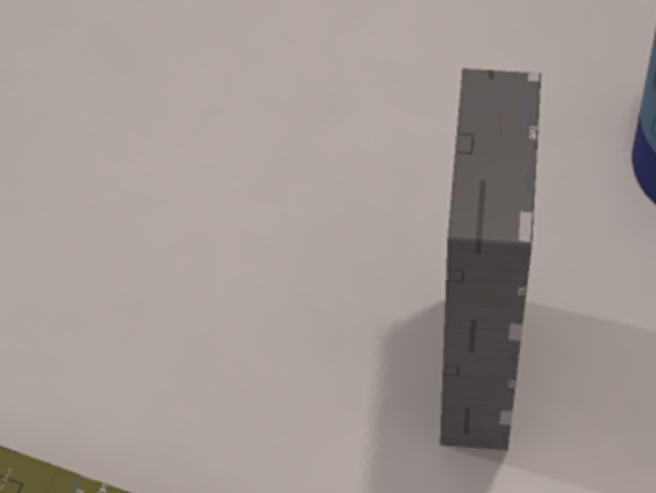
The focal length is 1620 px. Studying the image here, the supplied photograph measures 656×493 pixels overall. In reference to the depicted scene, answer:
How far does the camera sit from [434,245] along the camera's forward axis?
0.873 m

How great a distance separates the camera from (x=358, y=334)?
2.772 ft

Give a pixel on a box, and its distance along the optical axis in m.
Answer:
[488,253], 0.657 m

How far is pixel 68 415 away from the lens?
0.826m

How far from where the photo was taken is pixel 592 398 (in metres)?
0.819

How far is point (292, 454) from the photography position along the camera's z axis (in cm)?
80.9

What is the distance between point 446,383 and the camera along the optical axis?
75.3cm

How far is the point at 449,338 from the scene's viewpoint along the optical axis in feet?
2.353

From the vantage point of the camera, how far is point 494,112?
0.684m
